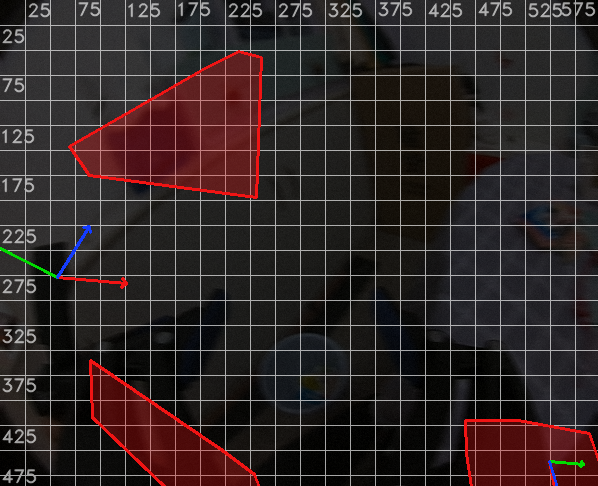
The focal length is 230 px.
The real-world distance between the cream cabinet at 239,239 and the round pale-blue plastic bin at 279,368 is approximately 0.427 m.
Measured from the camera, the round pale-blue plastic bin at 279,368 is 0.636 m away.
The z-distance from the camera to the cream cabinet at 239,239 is 0.637 m.
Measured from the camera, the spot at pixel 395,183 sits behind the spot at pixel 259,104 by 0.312 m.
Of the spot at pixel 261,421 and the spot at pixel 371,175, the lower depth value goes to the spot at pixel 261,421.
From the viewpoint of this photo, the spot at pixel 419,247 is 1.059 m away.
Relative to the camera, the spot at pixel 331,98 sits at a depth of 0.786 m.
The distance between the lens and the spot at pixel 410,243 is 1.099 m.
